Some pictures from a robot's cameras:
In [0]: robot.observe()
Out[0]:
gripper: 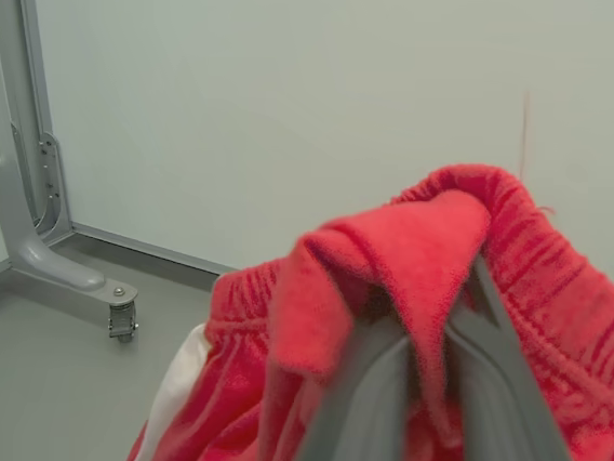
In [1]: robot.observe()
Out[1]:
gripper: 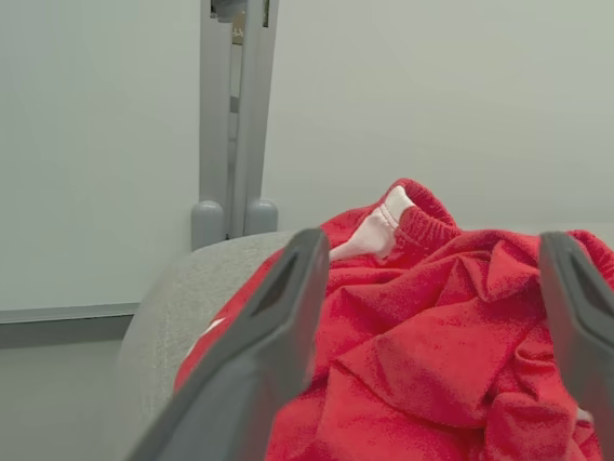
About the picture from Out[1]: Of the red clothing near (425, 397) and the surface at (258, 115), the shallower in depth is the red clothing near (425, 397).
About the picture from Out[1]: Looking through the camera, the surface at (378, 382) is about 8in away.
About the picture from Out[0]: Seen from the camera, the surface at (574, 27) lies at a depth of 22in.
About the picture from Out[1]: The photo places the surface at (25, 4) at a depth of 23in.
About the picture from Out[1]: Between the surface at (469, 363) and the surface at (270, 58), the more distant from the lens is the surface at (270, 58).
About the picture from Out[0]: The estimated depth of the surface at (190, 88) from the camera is 32in.
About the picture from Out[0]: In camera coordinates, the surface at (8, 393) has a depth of 31in.
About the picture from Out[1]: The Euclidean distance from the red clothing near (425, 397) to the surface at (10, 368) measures 28in.
